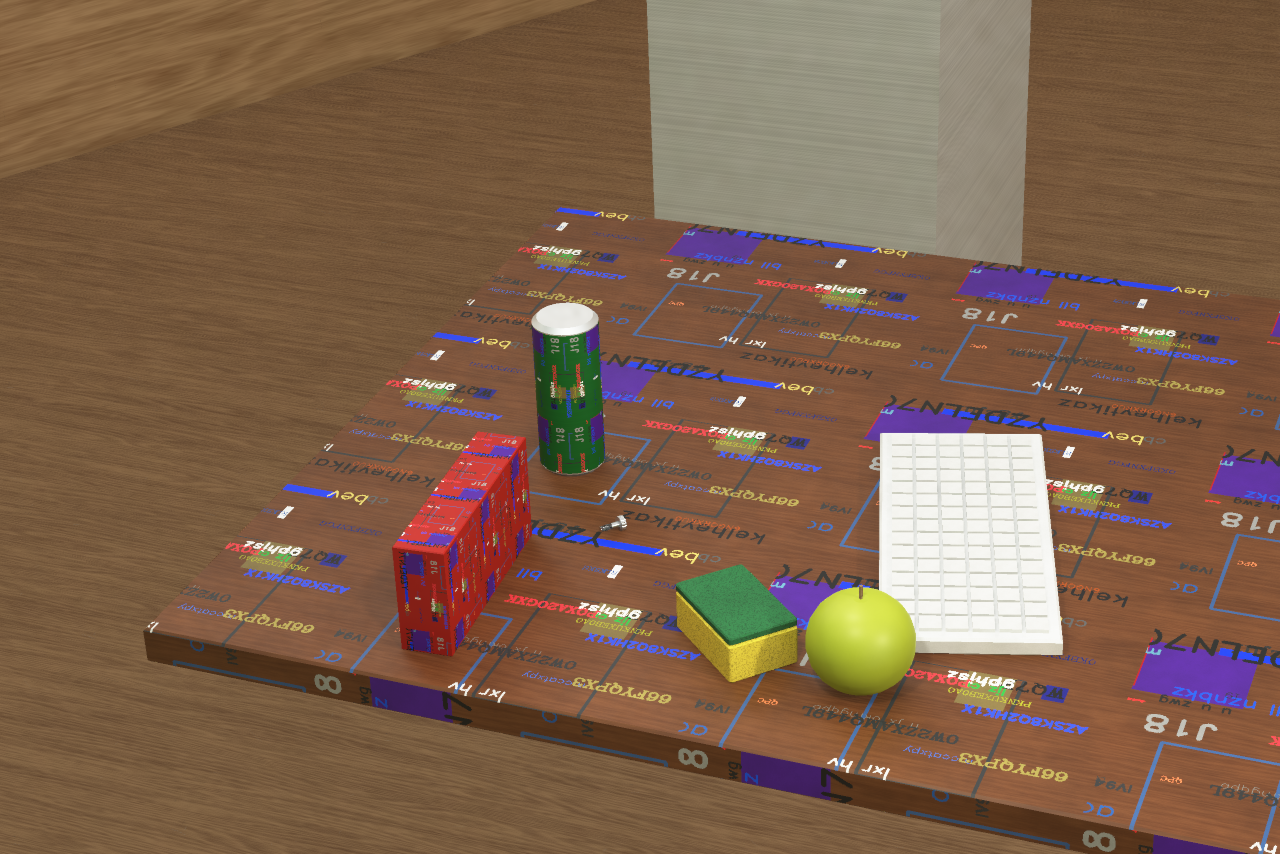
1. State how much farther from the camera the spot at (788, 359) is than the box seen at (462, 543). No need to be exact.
0.4 metres
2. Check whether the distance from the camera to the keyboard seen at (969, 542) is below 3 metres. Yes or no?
Yes
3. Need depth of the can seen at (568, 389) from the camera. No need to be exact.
2.1 metres
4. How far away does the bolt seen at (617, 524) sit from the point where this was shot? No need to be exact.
2.0 metres
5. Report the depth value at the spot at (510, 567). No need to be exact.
2.0 metres
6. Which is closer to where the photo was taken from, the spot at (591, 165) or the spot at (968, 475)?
The spot at (968, 475)
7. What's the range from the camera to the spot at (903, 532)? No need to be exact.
2.0 metres
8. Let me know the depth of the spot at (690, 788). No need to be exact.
3.3 metres
